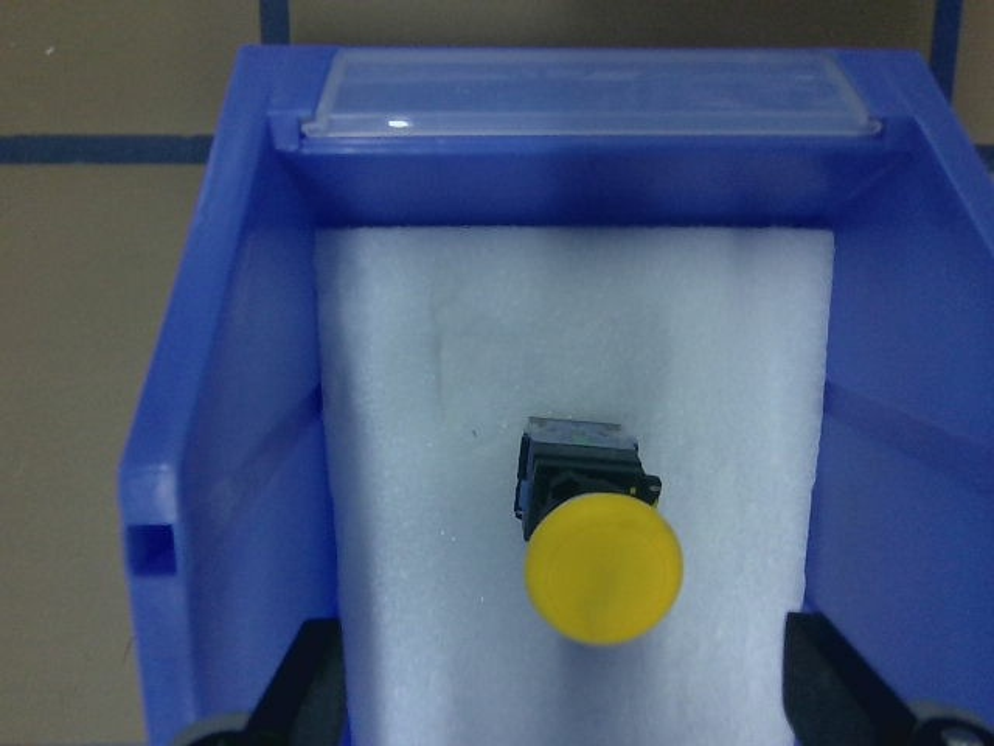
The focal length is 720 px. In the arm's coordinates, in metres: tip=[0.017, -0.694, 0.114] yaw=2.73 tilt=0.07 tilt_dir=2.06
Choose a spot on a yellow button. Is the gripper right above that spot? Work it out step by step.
Yellow button: pixel (604, 568)
Going straight down, the gripper lands at: (550, 608)
Error right in the picture: about 0.013 m
Error up in the picture: about 0.010 m
Picture right, in the arm's axes = (cos(yaw), sin(yaw)) = (cos(2.73), sin(2.73)) = (-0.916, 0.400)
Picture up, in the arm's axes = (-sin(yaw), cos(yaw)) = (-0.400, -0.916)
Move = error right * picture right + error up * picture up = 0.013 * (-0.916, 0.400) + 0.010 * (-0.400, -0.916) = (-0.016, -0.004) m
New position = tip + move = (0.017, -0.694) + (-0.016, -0.004) = (0.001, -0.698) m
Distance to move = sqrt((-0.016)^2 + (-0.004)^2) = 0.016 m
Lined up (within 0.02 m)? 0.016 < 0.02, so yes
